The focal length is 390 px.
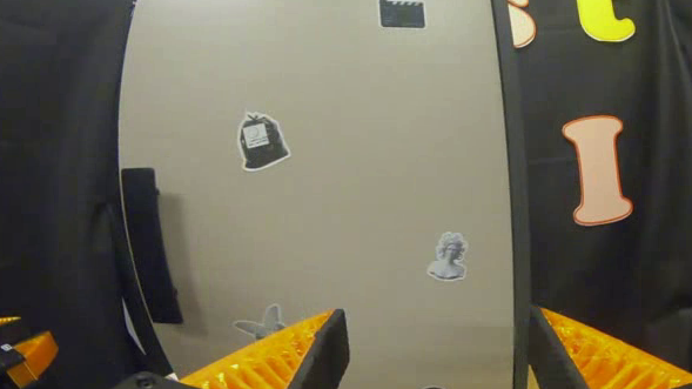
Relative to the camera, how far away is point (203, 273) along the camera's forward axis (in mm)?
267

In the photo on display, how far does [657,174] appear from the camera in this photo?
2.042 ft

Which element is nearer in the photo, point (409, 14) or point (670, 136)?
point (409, 14)

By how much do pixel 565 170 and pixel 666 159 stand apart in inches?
9.85

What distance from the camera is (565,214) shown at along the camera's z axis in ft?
2.36

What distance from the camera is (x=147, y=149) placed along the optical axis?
0.840 feet

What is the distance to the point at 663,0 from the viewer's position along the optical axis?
0.57 meters

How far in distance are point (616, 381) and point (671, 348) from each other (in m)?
0.86

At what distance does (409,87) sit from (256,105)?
0.378 feet

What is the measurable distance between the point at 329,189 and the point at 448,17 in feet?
0.60

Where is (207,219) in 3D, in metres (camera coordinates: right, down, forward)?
(-0.104, 0.022, 0.266)

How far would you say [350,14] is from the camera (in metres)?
0.26

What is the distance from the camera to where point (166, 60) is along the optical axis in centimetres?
25.3

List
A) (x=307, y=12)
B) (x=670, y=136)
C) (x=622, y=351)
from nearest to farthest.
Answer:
(x=622, y=351)
(x=307, y=12)
(x=670, y=136)

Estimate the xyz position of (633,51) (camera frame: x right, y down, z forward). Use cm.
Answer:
(66.3, -37.9, 63.3)

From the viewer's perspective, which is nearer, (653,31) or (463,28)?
(463,28)

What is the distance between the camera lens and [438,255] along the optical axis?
283mm

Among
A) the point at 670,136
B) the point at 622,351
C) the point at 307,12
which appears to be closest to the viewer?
the point at 622,351

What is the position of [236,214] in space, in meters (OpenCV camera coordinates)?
(-0.081, 0.018, 0.269)

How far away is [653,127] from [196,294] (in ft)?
2.98

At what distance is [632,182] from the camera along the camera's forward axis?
65.2 cm

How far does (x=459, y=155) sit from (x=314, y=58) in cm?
13.9
